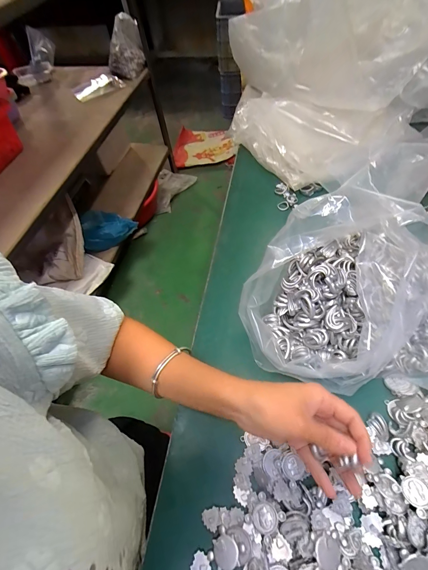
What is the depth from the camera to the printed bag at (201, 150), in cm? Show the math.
Edges: (173, 154), (237, 145)
True size across the view ≈ 39.9 cm
Apparent size = √((237 - 173)² + (154 - 145)²) = 65 px
Focal length ≈ 280 px
Distance from the camera = focal length · true size / apparent size = 280 · 39.9 / 65 = 171.9 cm
